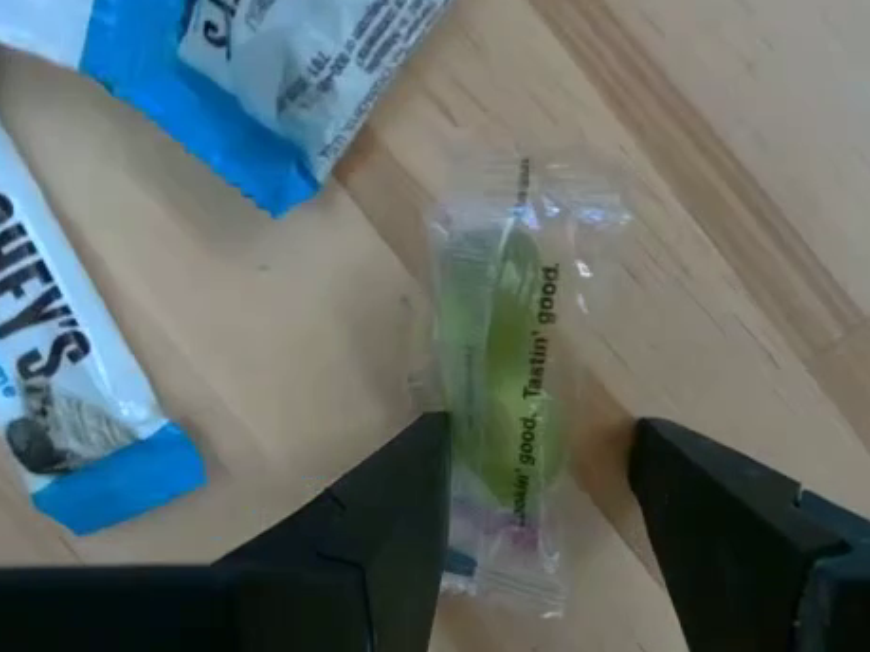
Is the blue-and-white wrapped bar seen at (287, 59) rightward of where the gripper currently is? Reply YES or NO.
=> NO
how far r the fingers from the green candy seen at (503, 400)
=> 1.2 cm
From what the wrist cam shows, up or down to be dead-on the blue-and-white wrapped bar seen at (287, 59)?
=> up
